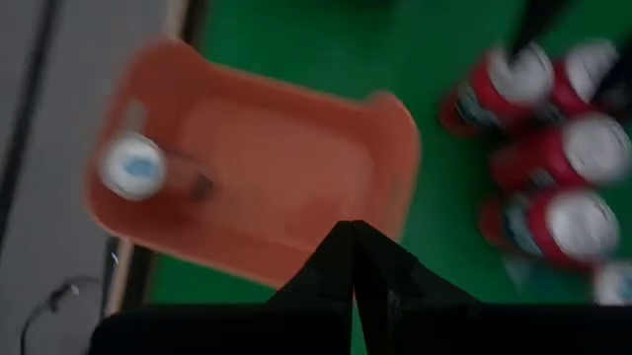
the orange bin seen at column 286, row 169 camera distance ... 39.2 centimetres
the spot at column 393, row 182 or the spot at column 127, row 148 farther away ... the spot at column 393, row 182
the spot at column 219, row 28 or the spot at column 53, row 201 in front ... the spot at column 219, row 28
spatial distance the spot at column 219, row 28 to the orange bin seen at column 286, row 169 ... 20.7 centimetres
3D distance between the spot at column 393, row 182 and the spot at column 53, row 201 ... 145.1 centimetres
